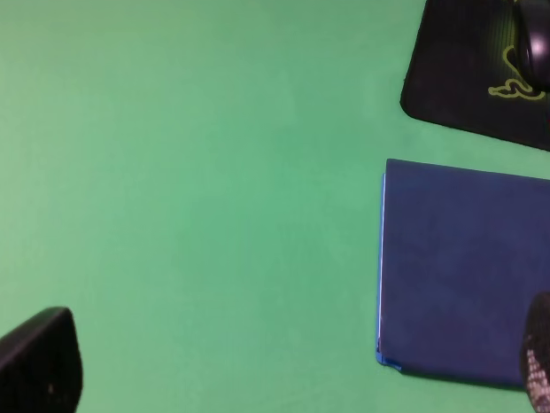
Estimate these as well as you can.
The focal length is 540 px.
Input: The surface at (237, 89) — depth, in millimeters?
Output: It's about 475 mm away.
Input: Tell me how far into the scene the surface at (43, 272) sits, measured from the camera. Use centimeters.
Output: Somewhere near 38.0 cm.
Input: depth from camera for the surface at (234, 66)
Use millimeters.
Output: Its depth is about 489 mm.
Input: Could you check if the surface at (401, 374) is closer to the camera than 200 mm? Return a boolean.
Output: False
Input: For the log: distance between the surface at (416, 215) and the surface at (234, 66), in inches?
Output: 8.5 in or so.
